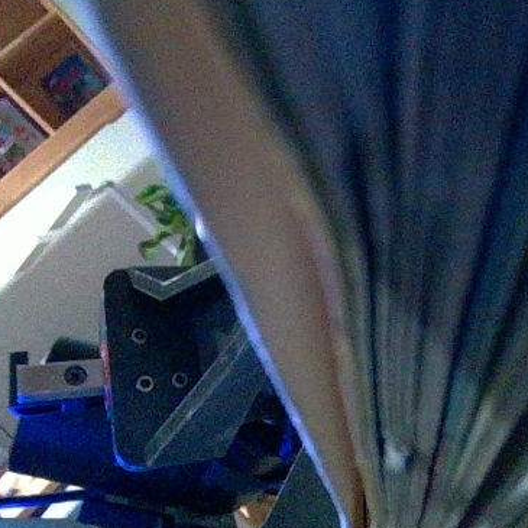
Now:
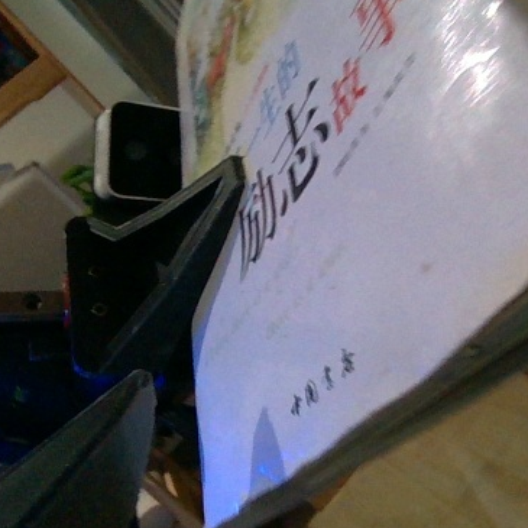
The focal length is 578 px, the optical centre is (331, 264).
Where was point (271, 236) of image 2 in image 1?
moved
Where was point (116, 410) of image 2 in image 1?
on the gripper
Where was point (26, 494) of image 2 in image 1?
on the gripper
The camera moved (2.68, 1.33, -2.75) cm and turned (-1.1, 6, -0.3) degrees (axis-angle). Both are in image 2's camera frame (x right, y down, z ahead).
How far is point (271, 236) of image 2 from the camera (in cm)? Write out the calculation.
In image 1: it moved, so can't triangulate
Estimated depth: about 13.9 cm
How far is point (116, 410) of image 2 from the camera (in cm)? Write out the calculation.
In image 1: it moves with the camera, so can't triangulate
Estimated depth: about 8.7 cm
